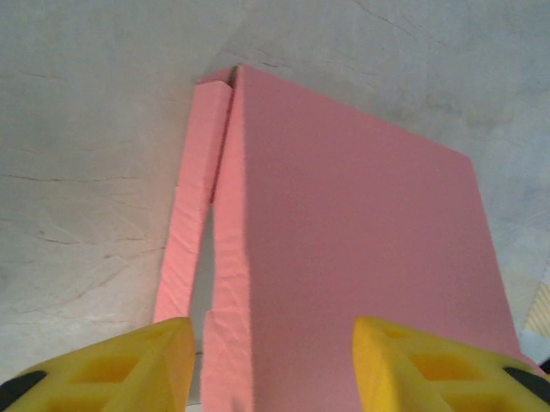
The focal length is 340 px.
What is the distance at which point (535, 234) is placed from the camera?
0.463 metres

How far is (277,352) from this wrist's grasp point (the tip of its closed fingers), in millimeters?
28

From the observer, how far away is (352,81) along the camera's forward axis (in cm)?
19.0

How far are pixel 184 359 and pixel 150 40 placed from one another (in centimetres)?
11.1

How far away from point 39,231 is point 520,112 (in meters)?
0.405

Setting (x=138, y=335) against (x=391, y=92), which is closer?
(x=138, y=335)

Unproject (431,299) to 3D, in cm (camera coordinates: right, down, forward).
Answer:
(8.6, 5.0, 17.9)

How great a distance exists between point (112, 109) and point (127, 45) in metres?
0.024

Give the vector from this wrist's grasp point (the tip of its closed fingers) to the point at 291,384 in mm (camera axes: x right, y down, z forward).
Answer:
(7, 26, 23)

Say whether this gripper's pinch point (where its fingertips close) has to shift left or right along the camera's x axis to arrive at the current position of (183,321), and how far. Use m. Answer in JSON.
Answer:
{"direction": "left", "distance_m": 0.023}

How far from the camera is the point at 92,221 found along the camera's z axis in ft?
0.425

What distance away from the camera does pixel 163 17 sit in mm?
126

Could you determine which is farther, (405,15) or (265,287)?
(405,15)

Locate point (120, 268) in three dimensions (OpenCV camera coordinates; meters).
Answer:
(-0.063, 0.026, 0.141)

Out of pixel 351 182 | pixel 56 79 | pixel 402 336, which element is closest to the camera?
pixel 402 336

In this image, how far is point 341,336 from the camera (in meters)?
0.135

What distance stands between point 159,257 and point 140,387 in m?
0.095

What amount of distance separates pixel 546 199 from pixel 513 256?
9.9 centimetres

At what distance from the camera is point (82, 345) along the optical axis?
140mm

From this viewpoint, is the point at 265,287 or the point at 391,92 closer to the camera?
the point at 265,287

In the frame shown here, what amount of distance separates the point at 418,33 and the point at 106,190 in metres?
0.206

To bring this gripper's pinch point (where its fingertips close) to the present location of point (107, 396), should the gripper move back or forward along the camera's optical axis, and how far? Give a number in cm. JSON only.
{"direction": "back", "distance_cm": 3.6}

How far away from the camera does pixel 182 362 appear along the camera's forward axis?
0.269 feet

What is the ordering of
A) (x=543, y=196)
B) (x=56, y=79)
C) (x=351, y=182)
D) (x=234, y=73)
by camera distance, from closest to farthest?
(x=56, y=79)
(x=234, y=73)
(x=351, y=182)
(x=543, y=196)

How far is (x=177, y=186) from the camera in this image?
0.146 meters

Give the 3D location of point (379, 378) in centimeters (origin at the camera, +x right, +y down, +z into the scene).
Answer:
(2.4, 3.7, 7.2)

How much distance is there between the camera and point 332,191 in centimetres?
14.7
